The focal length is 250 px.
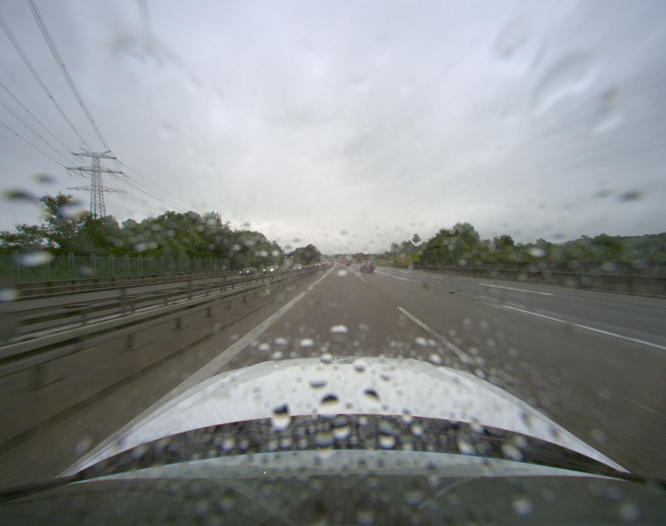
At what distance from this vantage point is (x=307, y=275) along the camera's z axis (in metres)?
28.5

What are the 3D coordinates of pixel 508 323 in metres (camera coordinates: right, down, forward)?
(4.36, 1.47, 6.14)

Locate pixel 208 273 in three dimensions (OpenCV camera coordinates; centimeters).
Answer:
(-2240, 196, 4579)

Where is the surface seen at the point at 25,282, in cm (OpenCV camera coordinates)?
(-2464, 158, 2064)

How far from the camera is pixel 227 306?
8.85 m

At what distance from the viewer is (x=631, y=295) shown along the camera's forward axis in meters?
10.4

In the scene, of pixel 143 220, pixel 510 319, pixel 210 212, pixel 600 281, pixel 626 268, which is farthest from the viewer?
pixel 143 220

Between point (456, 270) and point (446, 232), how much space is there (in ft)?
71.6

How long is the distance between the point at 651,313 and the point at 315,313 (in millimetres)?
9540

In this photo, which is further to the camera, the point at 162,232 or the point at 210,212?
the point at 210,212

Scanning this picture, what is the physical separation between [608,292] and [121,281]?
1608 inches

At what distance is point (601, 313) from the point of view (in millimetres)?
6922

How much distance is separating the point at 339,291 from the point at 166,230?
62.6 m

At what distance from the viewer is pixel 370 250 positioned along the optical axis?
119 feet

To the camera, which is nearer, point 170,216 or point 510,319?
point 510,319

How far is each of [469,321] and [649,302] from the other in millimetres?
8001

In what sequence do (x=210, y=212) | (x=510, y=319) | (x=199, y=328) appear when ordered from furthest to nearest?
(x=210, y=212) > (x=510, y=319) > (x=199, y=328)

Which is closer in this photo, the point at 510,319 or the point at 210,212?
the point at 510,319

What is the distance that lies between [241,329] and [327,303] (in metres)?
4.09

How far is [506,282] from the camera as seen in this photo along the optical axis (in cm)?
1758

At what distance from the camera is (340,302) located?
992 centimetres

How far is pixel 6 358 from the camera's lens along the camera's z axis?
8.75ft

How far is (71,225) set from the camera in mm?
47590
